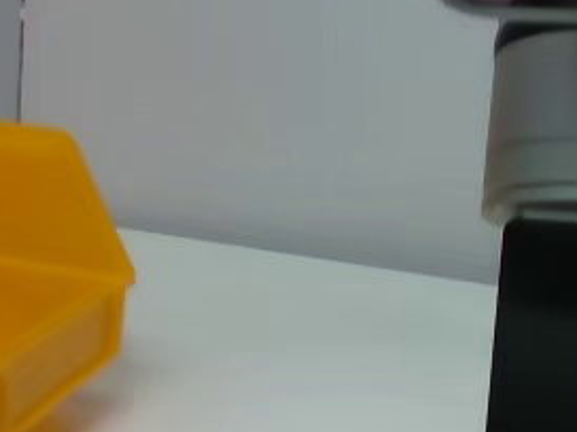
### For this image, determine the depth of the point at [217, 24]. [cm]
86.4 cm

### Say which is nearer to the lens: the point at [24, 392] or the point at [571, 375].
The point at [571, 375]

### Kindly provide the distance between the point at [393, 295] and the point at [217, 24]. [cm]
22.5 cm

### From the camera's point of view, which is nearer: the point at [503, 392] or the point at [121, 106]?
The point at [503, 392]

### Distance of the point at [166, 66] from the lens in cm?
87.8 cm

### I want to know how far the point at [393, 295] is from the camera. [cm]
78.1 cm

